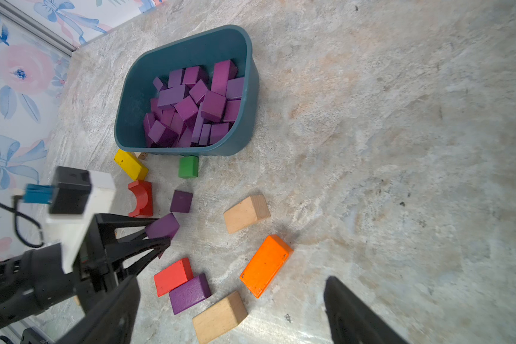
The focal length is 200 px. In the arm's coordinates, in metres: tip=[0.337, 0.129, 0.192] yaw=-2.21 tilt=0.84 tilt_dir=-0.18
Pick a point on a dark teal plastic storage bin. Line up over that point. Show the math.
Dark teal plastic storage bin: pixel (222, 43)
Where the gripper would land: (301, 253)
Gap right in the image ≈ -0.076 m
Gap up in the image ≈ 0.261 m
Image right, in the arm's axes = (cos(yaw), sin(yaw)) = (cos(-2.21), sin(-2.21)) = (-0.597, -0.803)
Image up, in the arm's axes = (-sin(yaw), cos(yaw)) = (0.803, -0.597)
Move = gap right × image right + gap up × image up = -0.076 × (-0.597, -0.803) + 0.261 × (0.803, -0.597) = (0.255, -0.095) m
Target = tip + move = (0.337, 0.129) + (0.255, -0.095) = (0.592, 0.034) m
Distance to move = √(0.255² + (-0.095)²) = 0.272 m
Already lined up (within 0.02 m)? 0.272 ≥ 0.02, so no
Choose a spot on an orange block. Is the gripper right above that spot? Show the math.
Orange block: pixel (274, 252)
Where the gripper would land: (301, 253)
Gap right in the image ≈ -0.026 m
Gap up in the image ≈ 0.003 m
Image right, in the arm's axes = (cos(yaw), sin(yaw)) = (cos(-2.21), sin(-2.21)) = (-0.597, -0.803)
Image up, in the arm's axes = (-sin(yaw), cos(yaw)) = (0.803, -0.597)
Move = gap right × image right + gap up × image up = -0.026 × (-0.597, -0.803) + 0.003 × (0.803, -0.597) = (0.018, 0.019) m
Target = tip + move = (0.337, 0.129) + (0.018, 0.019) = (0.355, 0.148) m
Distance to move = √(0.018² + 0.019²) = 0.026 m
Lined up (within 0.02 m)? 0.026 ≥ 0.02, so no
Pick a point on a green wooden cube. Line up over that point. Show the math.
Green wooden cube: pixel (188, 162)
Where the gripper would land: (301, 253)
Gap right in the image ≈ -0.170 m
Gap up in the image ≈ 0.127 m
Image right, in the arm's axes = (cos(yaw), sin(yaw)) = (cos(-2.21), sin(-2.21)) = (-0.597, -0.803)
Image up, in the arm's axes = (-sin(yaw), cos(yaw)) = (0.803, -0.597)
Move = gap right × image right + gap up × image up = -0.170 × (-0.597, -0.803) + 0.127 × (0.803, -0.597) = (0.203, 0.061) m
Target = tip + move = (0.337, 0.129) + (0.203, 0.061) = (0.540, 0.190) m
Distance to move = √(0.203² + 0.061²) = 0.212 m
Already lined up (within 0.02 m)? 0.212 ≥ 0.02, so no
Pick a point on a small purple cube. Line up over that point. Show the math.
Small purple cube: pixel (194, 291)
Where the gripper would land: (301, 253)
Gap right in the image ≈ -0.150 m
Gap up in the image ≈ -0.053 m
Image right, in the arm's axes = (cos(yaw), sin(yaw)) = (cos(-2.21), sin(-2.21)) = (-0.597, -0.803)
Image up, in the arm's axes = (-sin(yaw), cos(yaw)) = (0.803, -0.597)
Move = gap right × image right + gap up × image up = -0.150 × (-0.597, -0.803) + (-0.053) × (0.803, -0.597) = (0.047, 0.152) m
Target = tip + move = (0.337, 0.129) + (0.047, 0.152) = (0.384, 0.281) m
Distance to move = √(0.047² + 0.152²) = 0.159 m
Already lined up (within 0.02 m)? 0.159 ≥ 0.02, so no
